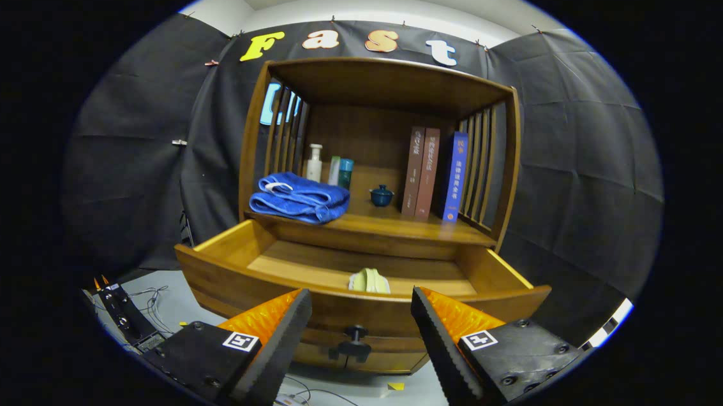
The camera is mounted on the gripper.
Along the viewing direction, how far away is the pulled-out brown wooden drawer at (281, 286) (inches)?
6.8 in.
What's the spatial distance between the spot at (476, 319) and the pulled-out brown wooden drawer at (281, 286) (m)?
0.165 m.
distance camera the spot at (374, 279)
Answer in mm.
339 mm.
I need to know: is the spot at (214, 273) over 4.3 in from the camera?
Yes.
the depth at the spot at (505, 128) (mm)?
820 mm.
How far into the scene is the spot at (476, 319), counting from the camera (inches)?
3.1 in.
